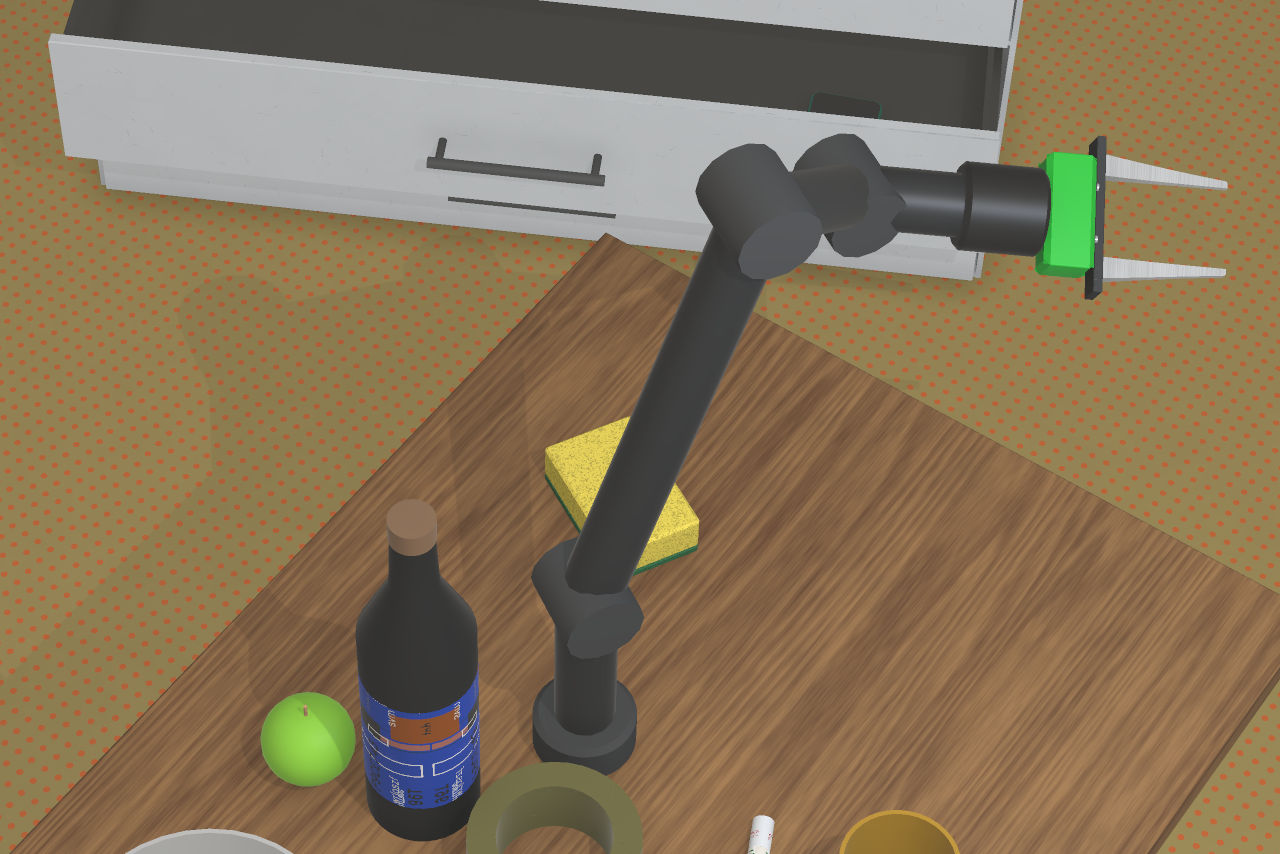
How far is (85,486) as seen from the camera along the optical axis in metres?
3.291

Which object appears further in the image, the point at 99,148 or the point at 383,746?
the point at 99,148

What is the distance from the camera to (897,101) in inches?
133.76

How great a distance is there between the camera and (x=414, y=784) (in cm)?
221.6

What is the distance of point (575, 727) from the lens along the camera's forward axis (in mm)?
2278

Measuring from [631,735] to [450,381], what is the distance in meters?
1.135

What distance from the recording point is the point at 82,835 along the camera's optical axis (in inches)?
89.22

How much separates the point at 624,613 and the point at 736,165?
0.346m

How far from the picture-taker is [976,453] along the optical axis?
248.6 centimetres

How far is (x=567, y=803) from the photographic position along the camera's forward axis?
2.257 meters

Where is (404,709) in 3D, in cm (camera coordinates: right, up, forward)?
(-14.7, -17.6, 215.1)

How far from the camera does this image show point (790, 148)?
125.84 inches

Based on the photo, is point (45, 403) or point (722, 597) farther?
point (45, 403)

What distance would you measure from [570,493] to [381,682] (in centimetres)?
32.0

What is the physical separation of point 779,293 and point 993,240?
4.293ft

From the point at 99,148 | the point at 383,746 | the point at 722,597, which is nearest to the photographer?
the point at 383,746

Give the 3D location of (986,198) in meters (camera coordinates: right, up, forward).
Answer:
(0.216, 0.143, 2.150)

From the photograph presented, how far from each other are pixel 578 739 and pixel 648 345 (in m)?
0.377

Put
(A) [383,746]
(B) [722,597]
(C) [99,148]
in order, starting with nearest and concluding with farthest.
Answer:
(A) [383,746]
(B) [722,597]
(C) [99,148]

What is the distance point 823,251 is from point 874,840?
1.344m

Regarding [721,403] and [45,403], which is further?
[45,403]

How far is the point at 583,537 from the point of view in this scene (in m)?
2.152

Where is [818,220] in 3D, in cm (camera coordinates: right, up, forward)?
(10.1, 11.7, 195.7)
